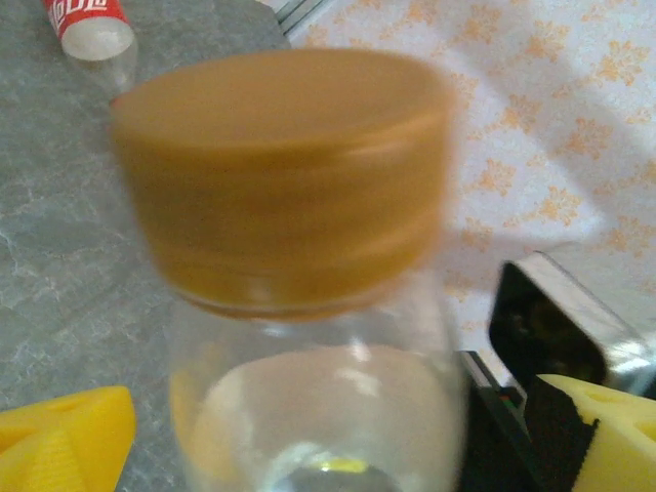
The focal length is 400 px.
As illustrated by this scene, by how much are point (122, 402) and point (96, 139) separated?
1.147 feet

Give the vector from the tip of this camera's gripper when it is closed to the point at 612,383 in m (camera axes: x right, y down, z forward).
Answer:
(0.067, -0.002, 0.001)

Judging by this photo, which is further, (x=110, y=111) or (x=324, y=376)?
(x=110, y=111)

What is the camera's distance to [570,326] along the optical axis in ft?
0.342

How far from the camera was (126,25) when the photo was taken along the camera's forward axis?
14.48 inches

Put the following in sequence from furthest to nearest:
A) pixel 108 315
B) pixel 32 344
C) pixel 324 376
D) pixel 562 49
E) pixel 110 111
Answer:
pixel 562 49 → pixel 110 111 → pixel 108 315 → pixel 32 344 → pixel 324 376

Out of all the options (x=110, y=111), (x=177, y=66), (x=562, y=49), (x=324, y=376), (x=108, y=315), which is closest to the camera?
(x=324, y=376)

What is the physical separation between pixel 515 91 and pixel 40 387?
0.632m

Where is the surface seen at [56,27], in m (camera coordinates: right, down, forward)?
(-0.226, -0.187, 0.339)

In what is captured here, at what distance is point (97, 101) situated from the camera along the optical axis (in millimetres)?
383

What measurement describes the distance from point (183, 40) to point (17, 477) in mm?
546

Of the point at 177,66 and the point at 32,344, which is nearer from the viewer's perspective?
the point at 32,344

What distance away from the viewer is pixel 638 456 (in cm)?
6.1

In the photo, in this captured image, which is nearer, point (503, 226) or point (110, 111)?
point (110, 111)

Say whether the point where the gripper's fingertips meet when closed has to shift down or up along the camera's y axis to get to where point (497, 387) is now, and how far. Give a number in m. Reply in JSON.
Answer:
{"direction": "down", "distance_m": 0.022}

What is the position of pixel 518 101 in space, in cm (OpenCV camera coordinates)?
(27.5, -20.4, 56.4)

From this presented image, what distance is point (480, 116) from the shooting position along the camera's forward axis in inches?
23.42

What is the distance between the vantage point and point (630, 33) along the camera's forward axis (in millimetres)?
483

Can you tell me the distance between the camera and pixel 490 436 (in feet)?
0.480

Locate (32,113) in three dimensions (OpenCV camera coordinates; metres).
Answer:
(-0.243, -0.112, 0.333)

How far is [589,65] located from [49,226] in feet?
2.061

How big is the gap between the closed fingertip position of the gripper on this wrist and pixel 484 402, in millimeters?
88

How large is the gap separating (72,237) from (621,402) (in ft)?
1.193

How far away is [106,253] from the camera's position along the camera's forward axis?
34.3cm

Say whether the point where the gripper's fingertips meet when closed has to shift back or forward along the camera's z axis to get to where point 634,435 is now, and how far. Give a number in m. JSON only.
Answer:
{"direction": "back", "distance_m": 0.031}

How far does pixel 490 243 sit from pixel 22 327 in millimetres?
581

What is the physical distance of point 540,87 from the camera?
0.544 m
